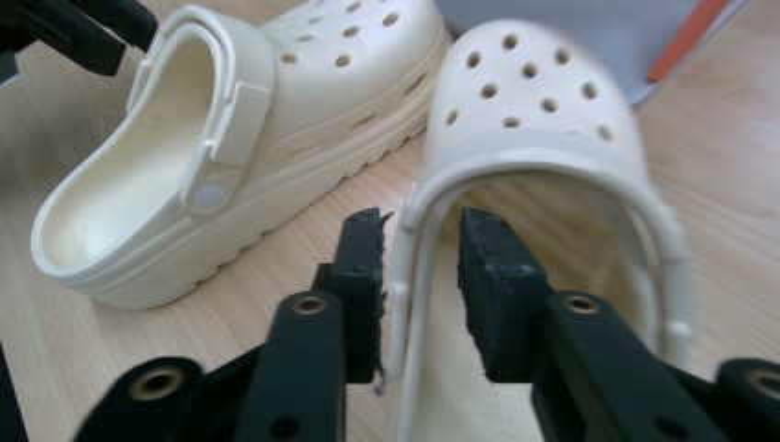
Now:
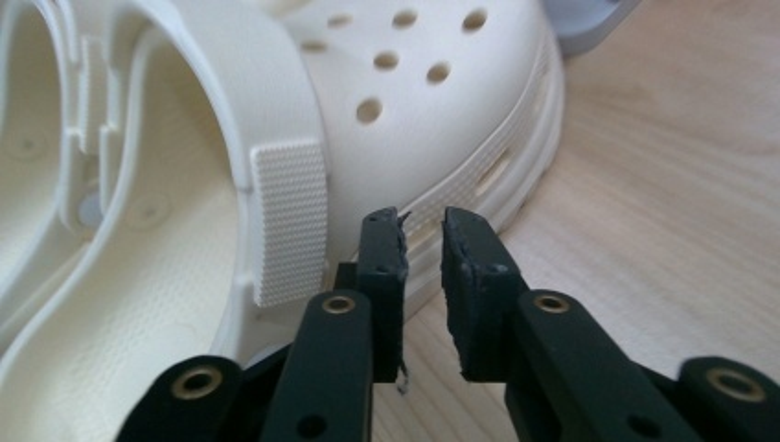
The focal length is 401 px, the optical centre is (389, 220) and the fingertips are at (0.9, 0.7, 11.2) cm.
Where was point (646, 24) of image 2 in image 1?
[672, 102]
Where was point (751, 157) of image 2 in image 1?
[753, 217]
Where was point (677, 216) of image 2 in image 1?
[698, 259]
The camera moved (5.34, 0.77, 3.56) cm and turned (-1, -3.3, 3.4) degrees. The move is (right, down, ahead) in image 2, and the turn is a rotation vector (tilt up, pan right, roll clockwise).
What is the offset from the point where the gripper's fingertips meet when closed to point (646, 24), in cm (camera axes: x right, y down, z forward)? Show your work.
In image 1: (672, 102)
Lens distortion: small
Corrected for the turn = (672, 102) rotated by (1, 3.3, -3.4) degrees = (702, 71)
Parallax in x = 702 - 646 = 56 px
Pixels from centre = 702 - 389 = 313 px
Depth = (focal length × move right - pixels from centre × move ahead) / parallax = (401 × 5.34 - 313 × 3.56) / 56 = (2141.34 - 1114.28) / 56 = 1027.06 / 56 = 18.3 cm
Right of the camera ≈ 11.8 cm
Down from the camera ≈ -9.1 cm
From the fingertips = (right, down, depth) - fingertips = (11.8, -9.1, 18.3) - (0.9, 0.7, 11.2) = (10.9, -9.8, 7.1) cm
Is that point where the fingertips would close? no
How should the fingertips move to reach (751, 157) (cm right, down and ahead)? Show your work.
In image 1: (753, 217)
Lens distortion: small
Corrected for the turn = (753, 217) rotated by (1, 3.3, -3.4) degrees = (797, 186)
Parallax in x = 797 - 751 = 46 px
Pixels from centre = 797 - 389 = 408 px
Depth = (focal length × move right - pixels from centre × move ahead) / parallax = (401 × 5.34 - 408 × 3.56) / 46 = (2141.34 - 1452.48) / 46 = 688.86 / 46 = 15.0 cm
Right of the camera ≈ 13.7 cm
Down from the camera ≈ -2.4 cm
From the fingertips = (right, down, depth) - fingertips = (13.7, -2.4, 15.0) - (0.9, 0.7, 11.2) = (12.8, -3.1, 3.8) cm
Is that point where the fingertips would close? no
